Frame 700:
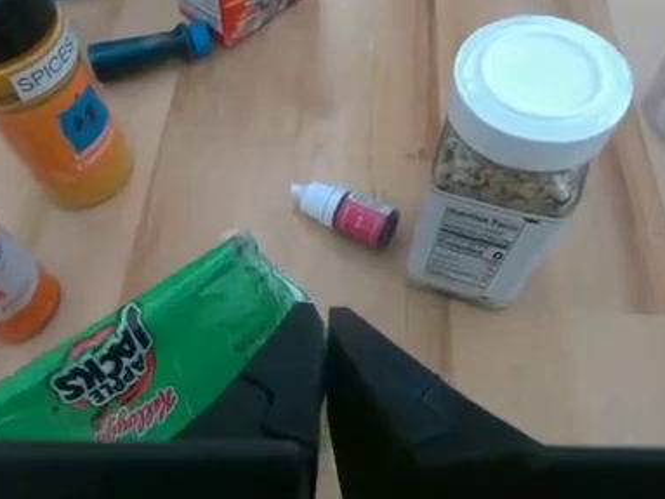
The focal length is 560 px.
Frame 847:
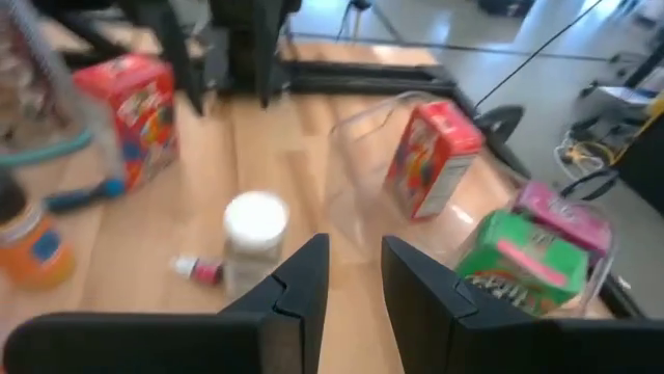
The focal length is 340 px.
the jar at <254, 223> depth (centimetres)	24
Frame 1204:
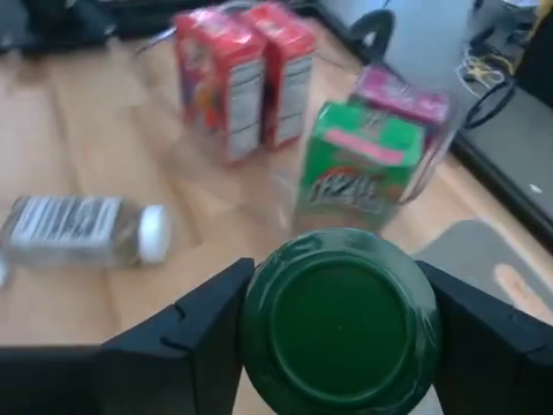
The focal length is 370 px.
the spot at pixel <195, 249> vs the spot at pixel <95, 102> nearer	spot at pixel <195, 249>
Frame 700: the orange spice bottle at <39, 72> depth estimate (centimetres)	19
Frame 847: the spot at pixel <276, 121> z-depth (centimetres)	49
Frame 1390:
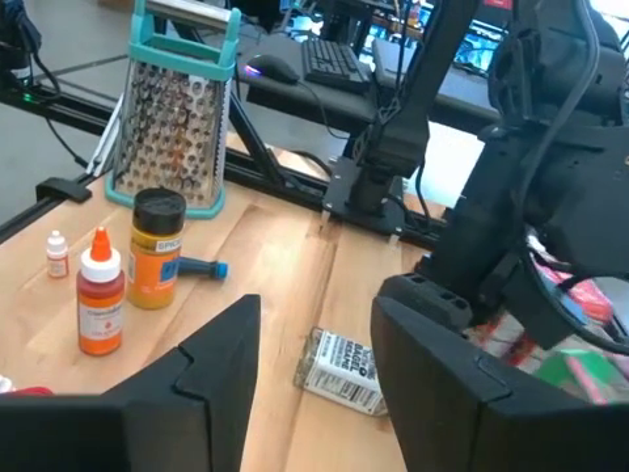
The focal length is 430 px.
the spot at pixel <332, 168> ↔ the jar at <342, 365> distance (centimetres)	47
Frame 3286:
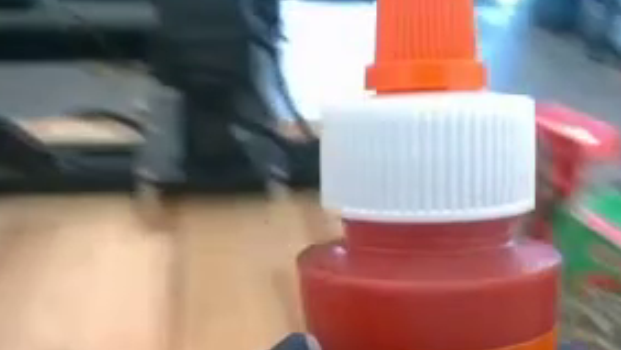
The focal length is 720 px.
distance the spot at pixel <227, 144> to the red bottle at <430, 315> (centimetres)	54
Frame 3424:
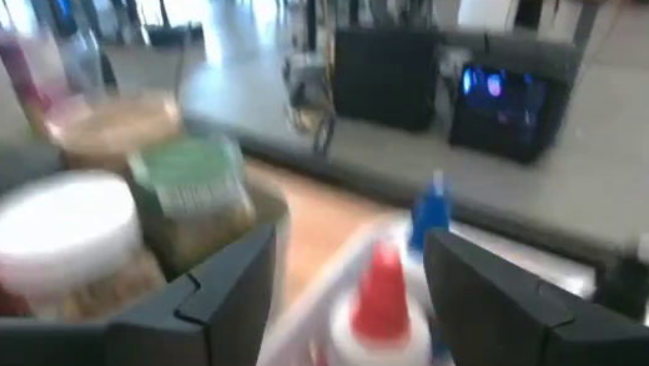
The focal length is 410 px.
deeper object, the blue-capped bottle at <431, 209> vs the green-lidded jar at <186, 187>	green-lidded jar
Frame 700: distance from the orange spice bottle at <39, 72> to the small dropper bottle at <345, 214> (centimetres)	13
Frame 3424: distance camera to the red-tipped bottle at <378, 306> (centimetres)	10
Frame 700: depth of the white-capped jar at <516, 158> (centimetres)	15
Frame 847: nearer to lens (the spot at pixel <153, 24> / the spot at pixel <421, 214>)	spot at pixel <153, 24>
